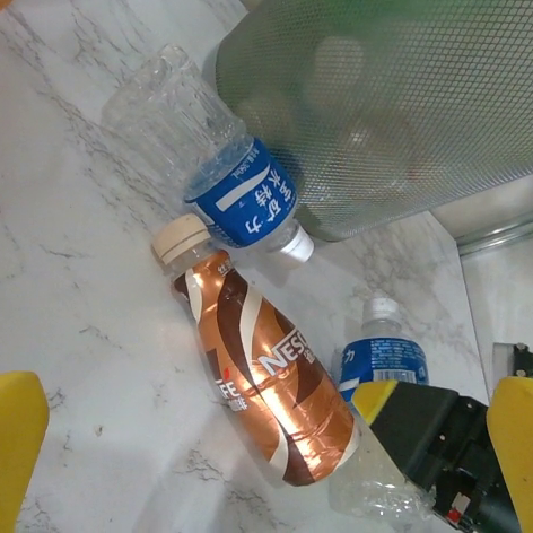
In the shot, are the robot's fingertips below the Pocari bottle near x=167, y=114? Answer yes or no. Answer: Yes.
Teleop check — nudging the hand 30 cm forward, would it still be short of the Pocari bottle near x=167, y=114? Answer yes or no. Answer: no
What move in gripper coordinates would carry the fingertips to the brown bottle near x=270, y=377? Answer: The TCP reaches the brown bottle near x=270, y=377 after a tool-frame translation of 0.1 cm right, 9.8 cm down and 10.6 cm forward.
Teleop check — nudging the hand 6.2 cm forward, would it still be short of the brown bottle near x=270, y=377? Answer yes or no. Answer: yes
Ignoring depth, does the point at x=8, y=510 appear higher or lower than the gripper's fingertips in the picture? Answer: In the picture, the point at x=8, y=510 appears lower than the gripper's fingertips.
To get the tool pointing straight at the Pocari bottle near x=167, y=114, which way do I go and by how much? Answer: The move is 5.6 cm left and 2.3 cm up.
